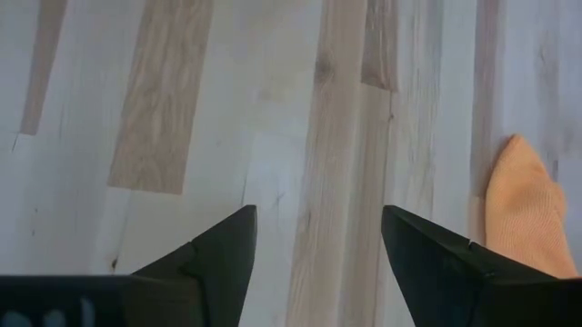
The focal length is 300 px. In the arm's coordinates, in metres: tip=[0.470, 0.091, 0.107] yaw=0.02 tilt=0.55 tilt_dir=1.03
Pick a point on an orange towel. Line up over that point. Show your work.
Orange towel: at (524, 199)
Spot straight below the gripper: (257, 204)
Gap right in the picture: about 0.250 m
Gap up in the picture: about 0.005 m
Picture right, in the arm's axes = (cos(yaw), sin(yaw)) = (cos(0.02), sin(0.02)) = (1.000, 0.020)
Picture up, in the arm's axes = (-sin(yaw), cos(yaw)) = (-0.020, 1.000)
Move = gap right * picture right + gap up * picture up = 0.250 * (1.000, 0.020) + 0.005 * (-0.020, 1.000) = (0.250, 0.010) m
New position = tip + move = (0.470, 0.091) + (0.250, 0.010) = (0.720, 0.101) m
Length of the move = sqrt(0.250^2 + 0.010^2) = 0.250 m
Lined up before the move (within 0.02 m)? 0.250 >= 0.02, so no
